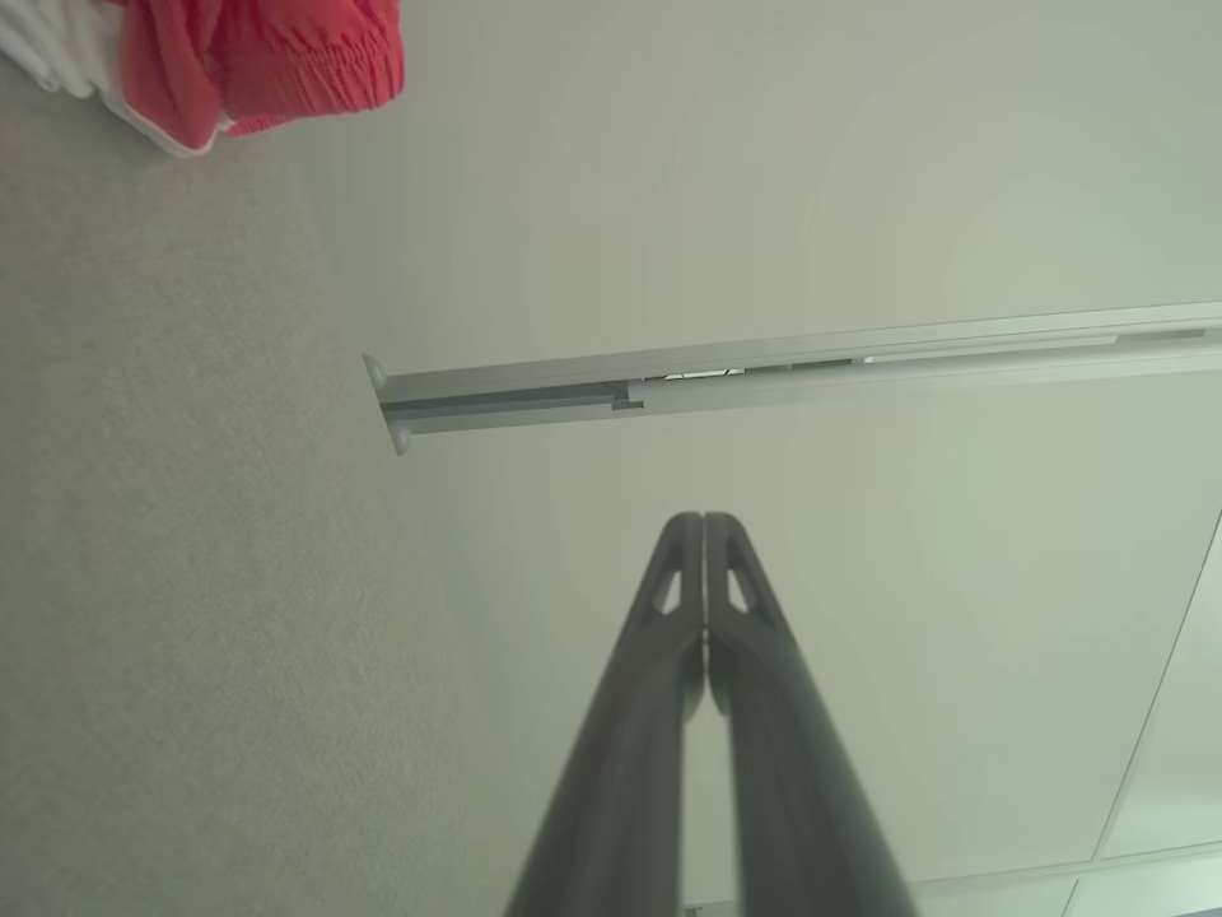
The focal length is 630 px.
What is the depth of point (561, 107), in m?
0.52
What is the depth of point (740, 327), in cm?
61.5
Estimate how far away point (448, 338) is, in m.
0.62
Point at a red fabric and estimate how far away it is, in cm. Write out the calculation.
Location: (274, 61)
Edges: (121, 74), (404, 74)
Span in pixels = 404 − 121 = 283 px
Real span ≈ 7.8 cm
Depth = focal length × real span / span in pixels = 630 × 7.8 / 283 = 17.4 cm
